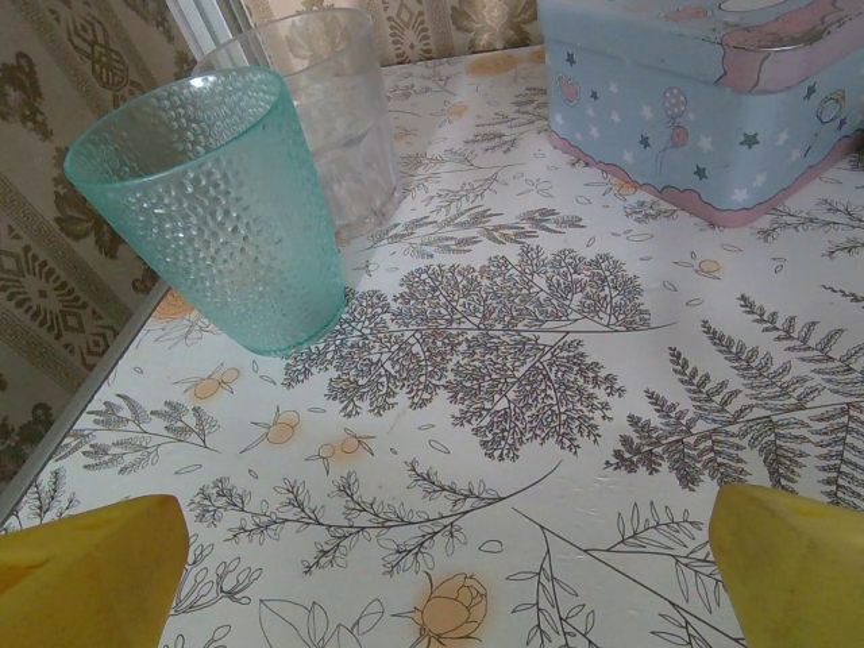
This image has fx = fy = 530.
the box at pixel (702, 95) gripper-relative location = 9.8 centimetres right, 6.4 centimetres up and 14.6 centimetres forward.
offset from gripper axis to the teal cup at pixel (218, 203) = 7.0 centimetres left and 3.5 centimetres up.
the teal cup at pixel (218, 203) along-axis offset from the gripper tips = 9.2 centimetres.
